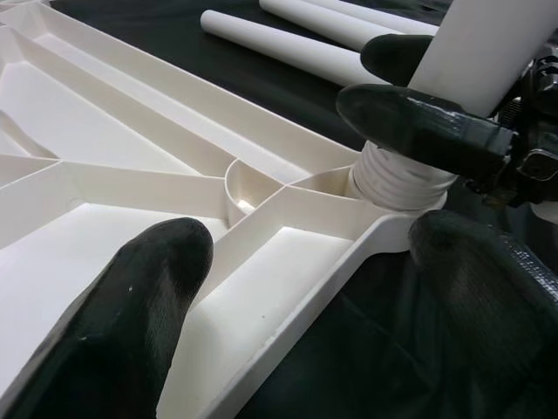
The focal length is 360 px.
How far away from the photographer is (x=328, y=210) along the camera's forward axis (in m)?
0.180

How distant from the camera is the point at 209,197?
0.193 metres

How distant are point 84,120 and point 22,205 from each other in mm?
109

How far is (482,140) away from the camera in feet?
0.379

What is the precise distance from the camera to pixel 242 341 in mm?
143

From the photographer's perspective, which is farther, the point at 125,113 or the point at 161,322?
the point at 125,113

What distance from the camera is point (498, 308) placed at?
68mm

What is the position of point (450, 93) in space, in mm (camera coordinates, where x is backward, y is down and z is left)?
(-128, -42, -61)

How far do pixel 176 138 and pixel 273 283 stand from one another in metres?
0.124

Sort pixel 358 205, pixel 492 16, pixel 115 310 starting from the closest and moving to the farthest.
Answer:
pixel 115 310, pixel 492 16, pixel 358 205

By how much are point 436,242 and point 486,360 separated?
2.8 centimetres

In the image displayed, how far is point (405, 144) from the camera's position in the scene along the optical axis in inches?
4.89

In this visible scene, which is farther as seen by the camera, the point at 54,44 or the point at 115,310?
the point at 54,44

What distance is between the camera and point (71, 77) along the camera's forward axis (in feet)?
1.000

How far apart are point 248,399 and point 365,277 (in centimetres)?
8.5

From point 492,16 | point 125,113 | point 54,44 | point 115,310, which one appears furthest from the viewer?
point 54,44

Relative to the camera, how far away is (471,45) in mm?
117

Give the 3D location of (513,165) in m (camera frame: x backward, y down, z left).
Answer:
(-0.125, -0.015, -0.082)

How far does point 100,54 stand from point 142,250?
0.338 metres

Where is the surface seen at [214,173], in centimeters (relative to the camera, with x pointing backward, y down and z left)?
(-21.9, -2.2, 4.1)

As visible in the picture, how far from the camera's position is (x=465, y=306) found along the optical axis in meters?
0.077

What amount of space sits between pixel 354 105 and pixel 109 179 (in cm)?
13.9

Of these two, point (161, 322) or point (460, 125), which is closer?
point (161, 322)
